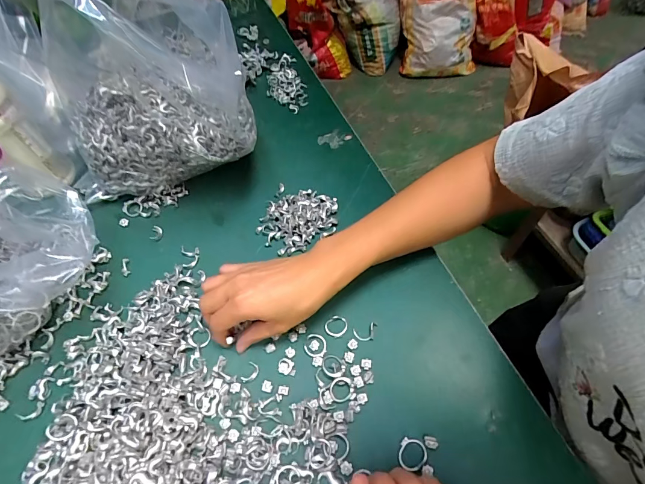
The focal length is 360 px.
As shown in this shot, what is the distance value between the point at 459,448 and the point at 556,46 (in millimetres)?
2170

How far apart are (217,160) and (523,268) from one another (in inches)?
41.09

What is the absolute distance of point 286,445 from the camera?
0.985 feet

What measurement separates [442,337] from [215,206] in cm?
29.9

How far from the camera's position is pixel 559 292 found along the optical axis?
525 millimetres

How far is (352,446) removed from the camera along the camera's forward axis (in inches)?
11.72

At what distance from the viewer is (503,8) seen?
5.276ft

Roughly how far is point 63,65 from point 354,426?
0.557 meters

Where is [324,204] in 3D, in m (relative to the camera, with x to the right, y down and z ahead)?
(0.002, -0.043, 0.425)

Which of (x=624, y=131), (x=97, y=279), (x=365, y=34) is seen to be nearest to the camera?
(x=624, y=131)

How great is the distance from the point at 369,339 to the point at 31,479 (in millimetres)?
303

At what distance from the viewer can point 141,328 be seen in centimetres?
35.5

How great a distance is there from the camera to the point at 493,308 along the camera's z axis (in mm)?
1117

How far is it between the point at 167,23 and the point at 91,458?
1.298 ft

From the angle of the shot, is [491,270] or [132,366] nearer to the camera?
[132,366]

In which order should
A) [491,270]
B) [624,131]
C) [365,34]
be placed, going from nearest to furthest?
[624,131]
[491,270]
[365,34]

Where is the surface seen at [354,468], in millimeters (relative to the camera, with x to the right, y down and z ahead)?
(25, 180, 289)

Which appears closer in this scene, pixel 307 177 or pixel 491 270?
pixel 307 177

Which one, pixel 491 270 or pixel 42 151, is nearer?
pixel 42 151

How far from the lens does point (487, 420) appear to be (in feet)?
0.999

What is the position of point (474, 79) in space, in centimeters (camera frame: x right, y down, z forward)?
(72.3, -77.1, 172.5)

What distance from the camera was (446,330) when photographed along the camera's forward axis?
0.350 metres

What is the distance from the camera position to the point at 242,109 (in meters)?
0.392
